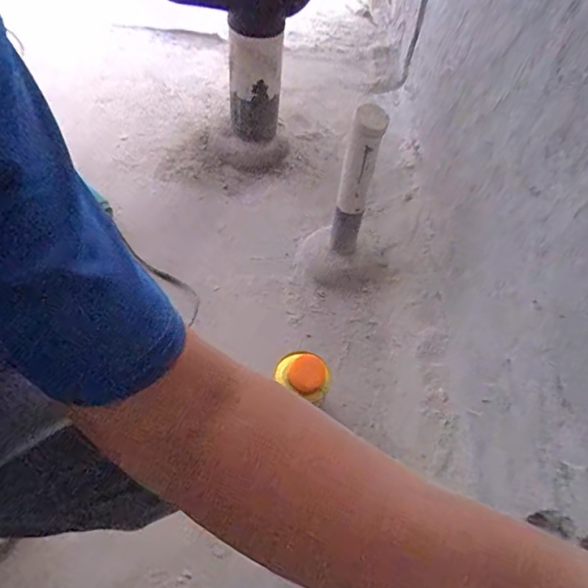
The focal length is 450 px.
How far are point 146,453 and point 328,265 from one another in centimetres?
62.2

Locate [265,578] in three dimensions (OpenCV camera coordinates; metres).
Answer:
(-0.034, 0.350, 0.559)

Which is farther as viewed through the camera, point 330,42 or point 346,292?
point 330,42

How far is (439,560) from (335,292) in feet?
2.010

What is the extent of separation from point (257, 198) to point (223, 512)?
0.763 m

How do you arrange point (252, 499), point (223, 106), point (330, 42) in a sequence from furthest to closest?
point (330, 42) > point (223, 106) > point (252, 499)

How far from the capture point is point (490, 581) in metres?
0.225

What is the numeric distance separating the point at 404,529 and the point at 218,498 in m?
0.104

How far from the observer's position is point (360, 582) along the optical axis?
0.241 m

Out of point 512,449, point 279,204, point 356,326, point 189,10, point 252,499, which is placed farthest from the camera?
point 189,10

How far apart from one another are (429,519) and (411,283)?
61.7 cm

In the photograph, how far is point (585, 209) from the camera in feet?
1.412

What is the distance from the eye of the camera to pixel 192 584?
21.90 inches

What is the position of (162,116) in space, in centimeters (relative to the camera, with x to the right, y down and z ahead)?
(-32.8, -44.4, 113.9)

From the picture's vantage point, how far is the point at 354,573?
244 mm

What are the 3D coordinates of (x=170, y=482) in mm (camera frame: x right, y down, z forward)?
(-71, 109, 263)

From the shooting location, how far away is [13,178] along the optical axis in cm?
21.1

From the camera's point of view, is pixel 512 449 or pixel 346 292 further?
pixel 346 292

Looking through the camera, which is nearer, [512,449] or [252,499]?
[252,499]

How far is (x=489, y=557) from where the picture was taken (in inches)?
8.96

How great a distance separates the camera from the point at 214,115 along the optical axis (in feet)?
3.880

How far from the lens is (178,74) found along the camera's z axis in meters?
1.294

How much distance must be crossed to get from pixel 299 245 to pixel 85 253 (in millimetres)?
688
